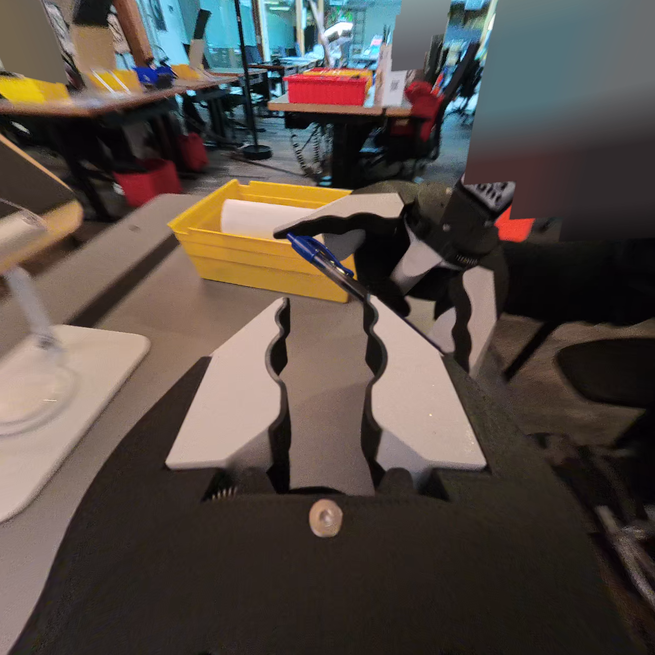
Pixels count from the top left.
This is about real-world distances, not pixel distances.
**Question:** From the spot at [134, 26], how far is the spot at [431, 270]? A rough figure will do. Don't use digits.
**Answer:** four hundred seventy-nine centimetres

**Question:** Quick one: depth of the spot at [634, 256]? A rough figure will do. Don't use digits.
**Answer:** thirty centimetres

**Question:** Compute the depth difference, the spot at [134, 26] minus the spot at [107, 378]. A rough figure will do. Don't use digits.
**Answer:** two hundred sixty-six centimetres

